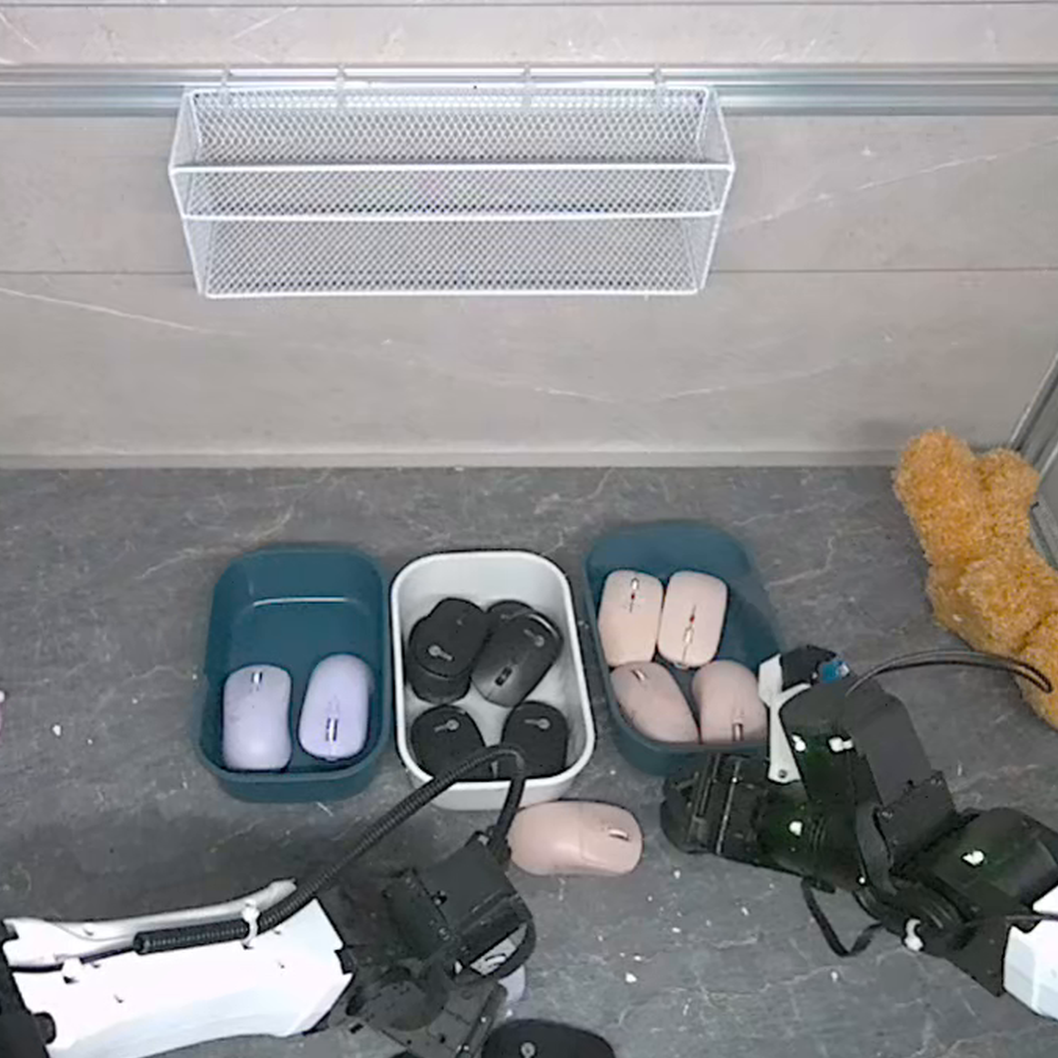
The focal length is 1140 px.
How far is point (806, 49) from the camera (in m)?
0.929
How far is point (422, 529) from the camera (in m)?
1.174
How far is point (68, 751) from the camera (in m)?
1.015
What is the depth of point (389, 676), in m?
0.988
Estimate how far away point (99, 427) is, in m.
1.238
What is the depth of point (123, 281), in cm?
108.8
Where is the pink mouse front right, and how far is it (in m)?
(644, 693), 1.004 m
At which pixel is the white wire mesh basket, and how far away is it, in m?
(287, 204), 0.902 m
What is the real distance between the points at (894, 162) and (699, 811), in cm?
61.9
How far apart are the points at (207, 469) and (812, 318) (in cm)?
64.0
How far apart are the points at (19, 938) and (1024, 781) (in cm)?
86.6
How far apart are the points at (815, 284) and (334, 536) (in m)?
0.533
